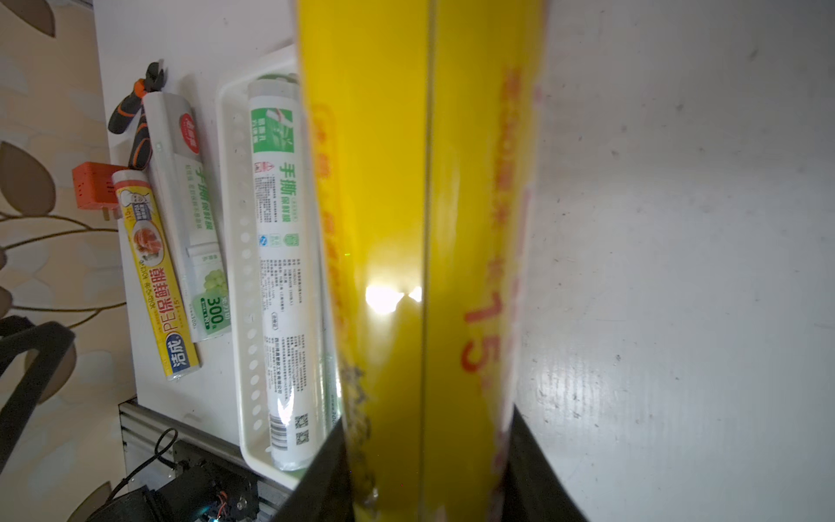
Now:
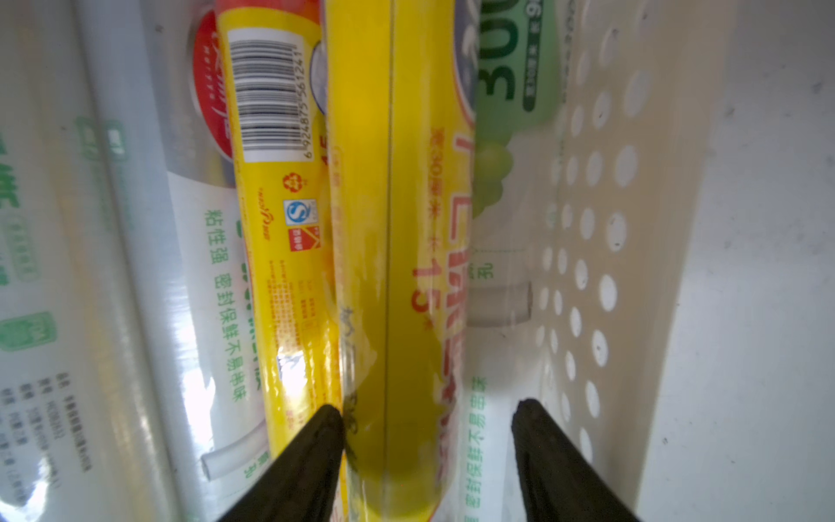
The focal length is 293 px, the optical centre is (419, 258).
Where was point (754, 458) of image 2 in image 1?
[693, 378]
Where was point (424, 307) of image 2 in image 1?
moved
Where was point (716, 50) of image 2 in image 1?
[606, 96]
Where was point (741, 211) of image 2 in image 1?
[641, 189]
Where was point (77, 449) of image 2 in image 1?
[291, 299]
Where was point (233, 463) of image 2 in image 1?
hidden
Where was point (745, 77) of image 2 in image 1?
[627, 108]
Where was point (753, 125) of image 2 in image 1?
[639, 135]
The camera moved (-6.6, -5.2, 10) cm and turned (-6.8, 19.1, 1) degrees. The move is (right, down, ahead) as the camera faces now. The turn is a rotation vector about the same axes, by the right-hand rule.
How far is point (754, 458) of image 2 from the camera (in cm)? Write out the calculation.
In image 1: (693, 378)
Lens distortion: small, but non-square pixels can throw off triangulation
Estimated depth ≈ 15.3 cm
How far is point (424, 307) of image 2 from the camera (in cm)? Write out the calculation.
In image 1: it moved, so can't triangulate
Estimated depth ≈ 7.7 cm
